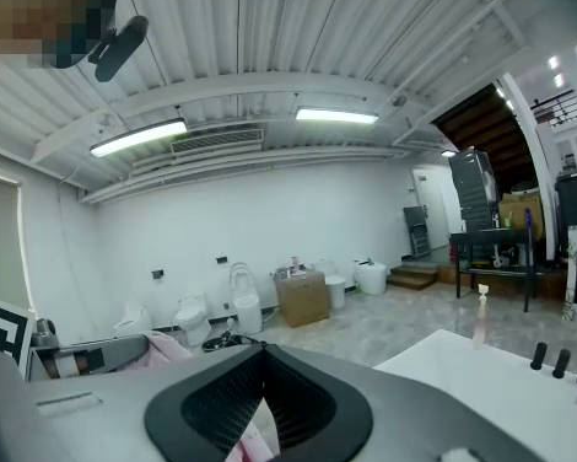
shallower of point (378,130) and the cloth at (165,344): the cloth at (165,344)
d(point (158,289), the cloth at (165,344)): 315 cm
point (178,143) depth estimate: 207 cm
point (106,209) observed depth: 240 cm
